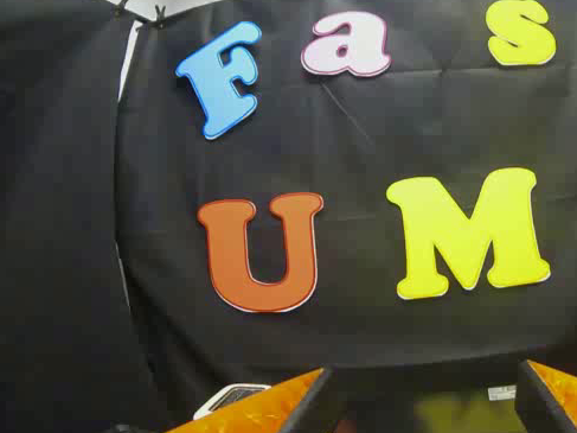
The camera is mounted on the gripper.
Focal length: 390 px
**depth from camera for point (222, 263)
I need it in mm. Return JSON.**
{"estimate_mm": 862}

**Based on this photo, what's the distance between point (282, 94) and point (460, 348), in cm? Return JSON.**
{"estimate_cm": 77.9}

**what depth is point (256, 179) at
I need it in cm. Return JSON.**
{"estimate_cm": 87.9}

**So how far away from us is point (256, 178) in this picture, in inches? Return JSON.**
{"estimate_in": 34.6}

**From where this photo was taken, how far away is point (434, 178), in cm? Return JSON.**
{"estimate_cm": 75.8}

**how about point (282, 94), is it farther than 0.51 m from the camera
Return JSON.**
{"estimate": true}

